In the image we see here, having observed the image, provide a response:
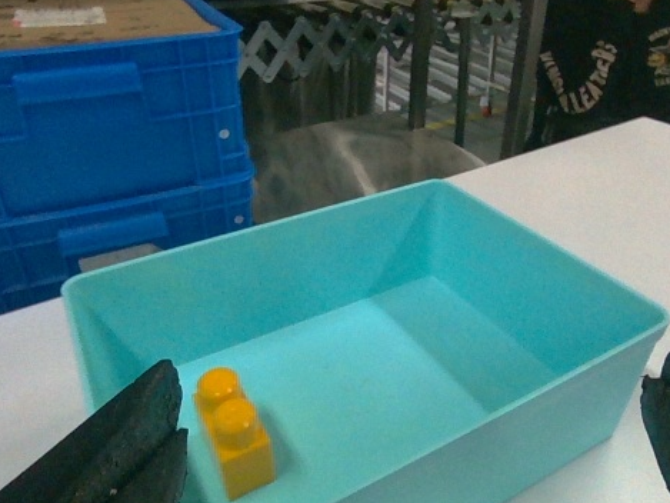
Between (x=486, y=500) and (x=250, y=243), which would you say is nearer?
(x=486, y=500)

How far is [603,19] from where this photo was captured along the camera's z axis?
127.8 centimetres

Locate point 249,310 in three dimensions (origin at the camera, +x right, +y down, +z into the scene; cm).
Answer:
(-6.8, 4.8, 47.3)

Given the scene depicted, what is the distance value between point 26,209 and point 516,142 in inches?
39.84

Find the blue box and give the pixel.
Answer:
[472, 482]

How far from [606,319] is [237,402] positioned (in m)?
0.25

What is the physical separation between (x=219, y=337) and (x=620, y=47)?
4.090 ft

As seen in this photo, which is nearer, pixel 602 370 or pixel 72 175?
pixel 602 370

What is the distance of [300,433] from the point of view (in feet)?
1.31

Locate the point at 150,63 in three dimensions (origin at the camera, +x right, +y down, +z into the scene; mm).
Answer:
(-175, -179, 557)

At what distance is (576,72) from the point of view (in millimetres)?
1318

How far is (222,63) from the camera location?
0.58 metres

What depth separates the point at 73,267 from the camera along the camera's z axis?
24.87 inches

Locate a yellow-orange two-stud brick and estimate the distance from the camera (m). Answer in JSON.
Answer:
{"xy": [236, 445], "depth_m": 0.341}

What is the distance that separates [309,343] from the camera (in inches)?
18.89

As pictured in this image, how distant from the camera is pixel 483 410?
1.344ft

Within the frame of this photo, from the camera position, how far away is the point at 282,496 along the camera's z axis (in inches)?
14.09

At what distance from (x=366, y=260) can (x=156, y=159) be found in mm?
257

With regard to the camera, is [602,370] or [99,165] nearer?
[602,370]
